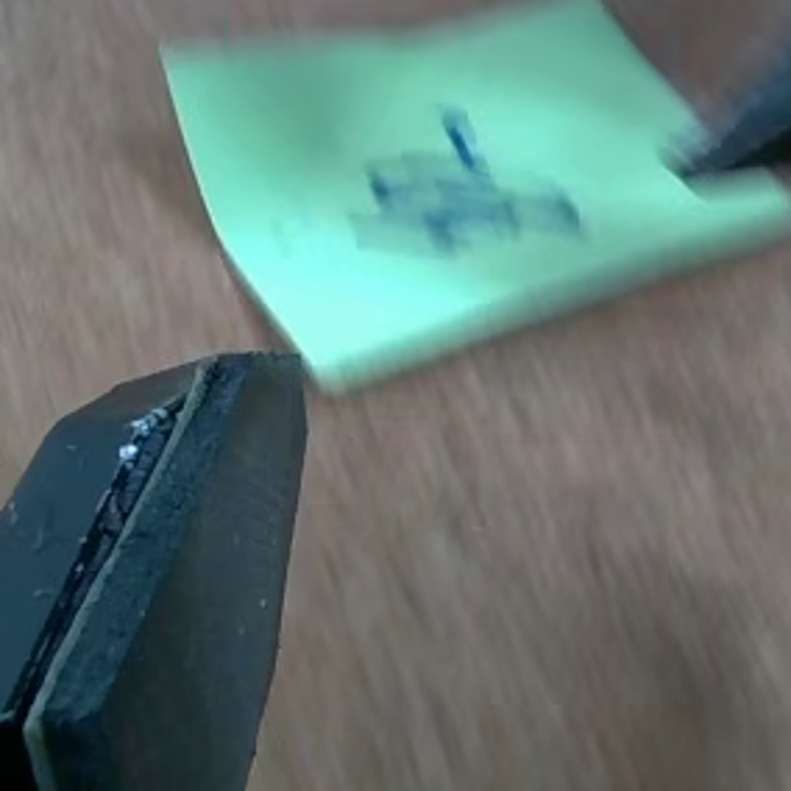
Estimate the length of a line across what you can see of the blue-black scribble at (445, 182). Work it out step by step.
Actual span ≈ 2.7 cm
Opposite edges: (369, 182), (547, 182)
Apparent span = 547 − 369 = 178 px
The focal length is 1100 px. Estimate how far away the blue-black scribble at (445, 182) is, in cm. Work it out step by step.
Depth = focal length × actual span ÷ apparent span = 1100 × 2.7 ÷ 178 = 16.7 cm
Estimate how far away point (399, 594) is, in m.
0.118
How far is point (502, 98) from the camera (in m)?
0.173
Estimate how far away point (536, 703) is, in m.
0.113
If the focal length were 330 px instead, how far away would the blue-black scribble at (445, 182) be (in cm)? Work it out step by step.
Depth = focal length × actual span ÷ apparent span = 330 × 2.7 ÷ 178 = 5.0 cm
